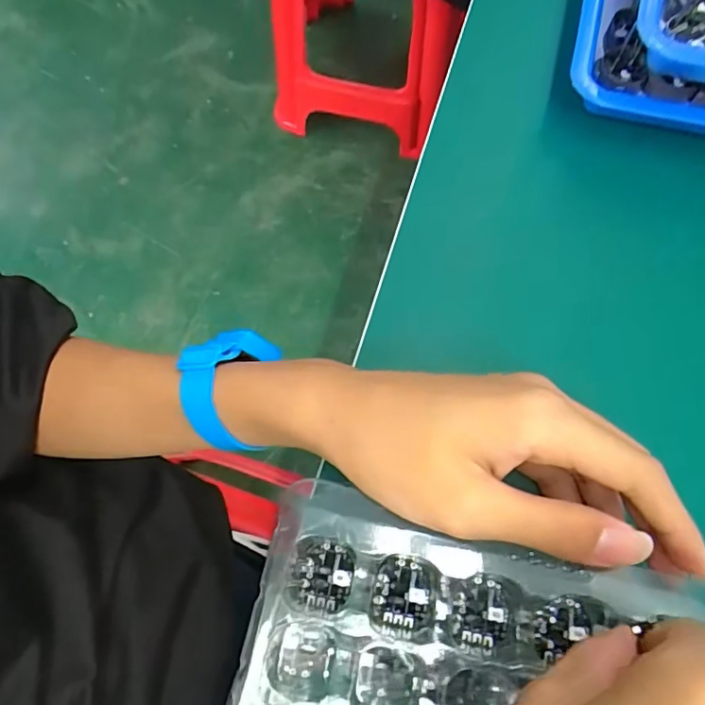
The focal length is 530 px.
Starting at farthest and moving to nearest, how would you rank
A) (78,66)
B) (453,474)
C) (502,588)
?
(78,66), (502,588), (453,474)

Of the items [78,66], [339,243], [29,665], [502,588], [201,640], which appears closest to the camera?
[502,588]

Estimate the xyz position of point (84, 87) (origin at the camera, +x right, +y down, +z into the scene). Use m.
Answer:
(-0.576, -0.570, 1.133)

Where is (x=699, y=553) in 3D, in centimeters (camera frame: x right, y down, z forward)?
(12.5, 7.2, 19.0)

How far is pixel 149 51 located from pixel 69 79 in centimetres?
22.4

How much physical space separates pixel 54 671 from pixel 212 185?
99.0 centimetres

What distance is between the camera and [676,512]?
7.51 inches

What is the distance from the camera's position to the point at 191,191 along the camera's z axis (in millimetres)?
1109

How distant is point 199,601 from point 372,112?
91.9 cm

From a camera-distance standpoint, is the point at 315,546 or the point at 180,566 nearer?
the point at 315,546

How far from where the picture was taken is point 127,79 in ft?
3.58

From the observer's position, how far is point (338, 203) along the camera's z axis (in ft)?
3.46

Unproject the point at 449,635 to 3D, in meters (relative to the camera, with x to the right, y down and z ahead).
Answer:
(0.038, 0.112, 0.208)

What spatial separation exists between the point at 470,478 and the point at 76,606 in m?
0.23

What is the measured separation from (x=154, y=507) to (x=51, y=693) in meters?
0.12

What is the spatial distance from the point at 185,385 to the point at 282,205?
0.84 meters

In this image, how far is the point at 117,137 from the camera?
1.09m

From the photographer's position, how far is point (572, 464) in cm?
19.0

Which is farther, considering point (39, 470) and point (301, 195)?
point (301, 195)

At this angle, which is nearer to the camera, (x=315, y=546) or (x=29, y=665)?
(x=315, y=546)

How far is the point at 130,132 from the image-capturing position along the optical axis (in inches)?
42.71

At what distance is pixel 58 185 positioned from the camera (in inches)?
44.30

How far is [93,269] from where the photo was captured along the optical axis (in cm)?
102.2
